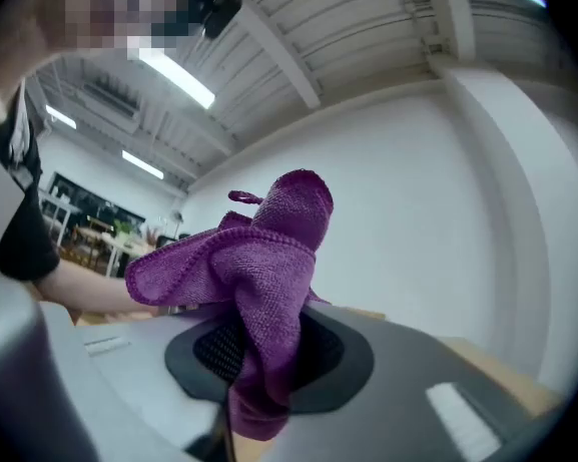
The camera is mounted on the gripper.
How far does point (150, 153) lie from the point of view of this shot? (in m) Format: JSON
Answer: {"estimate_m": 2.636}
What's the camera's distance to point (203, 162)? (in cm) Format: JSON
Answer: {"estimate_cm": 304.6}
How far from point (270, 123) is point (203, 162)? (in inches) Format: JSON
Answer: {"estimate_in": 85.8}
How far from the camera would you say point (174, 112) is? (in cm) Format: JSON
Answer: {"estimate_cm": 148.7}
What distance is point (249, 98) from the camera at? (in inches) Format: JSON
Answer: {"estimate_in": 60.0}
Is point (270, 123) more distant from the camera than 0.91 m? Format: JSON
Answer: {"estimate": true}
